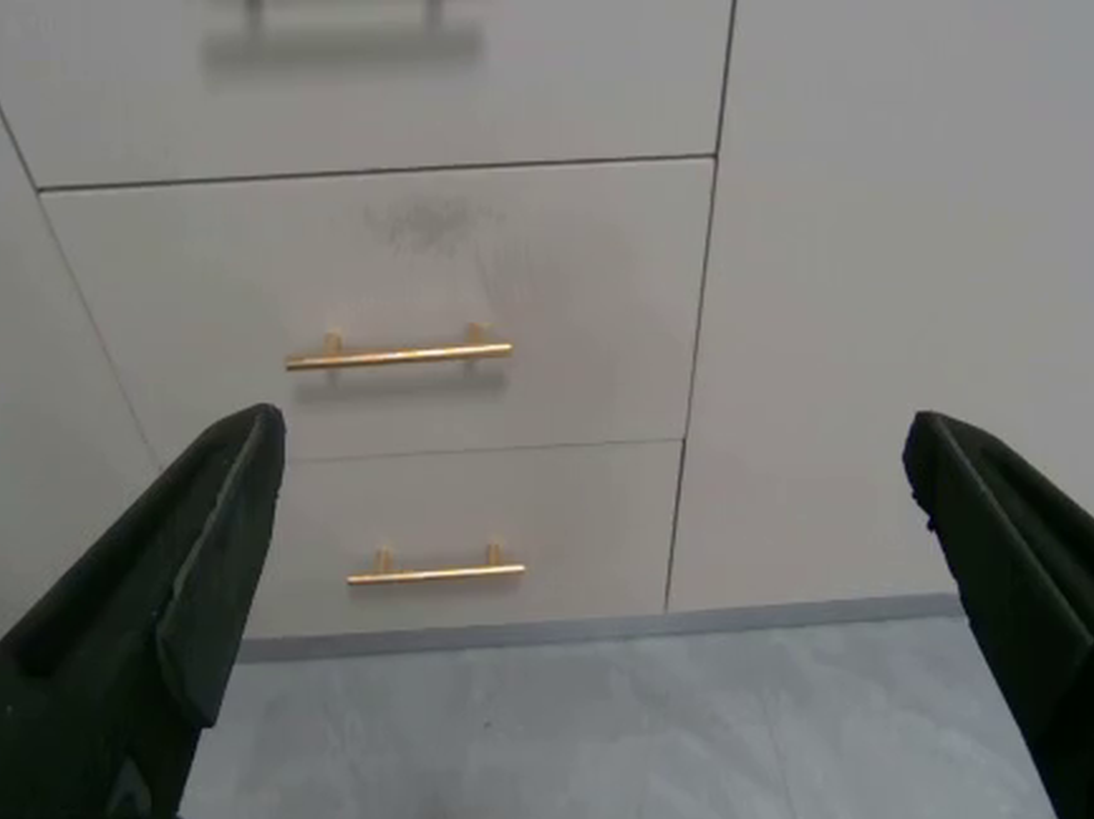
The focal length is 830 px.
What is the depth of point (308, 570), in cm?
76.8
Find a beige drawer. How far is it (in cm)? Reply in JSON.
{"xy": [228, 268], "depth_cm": 54.4}
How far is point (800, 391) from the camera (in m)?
0.665
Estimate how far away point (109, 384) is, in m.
0.599
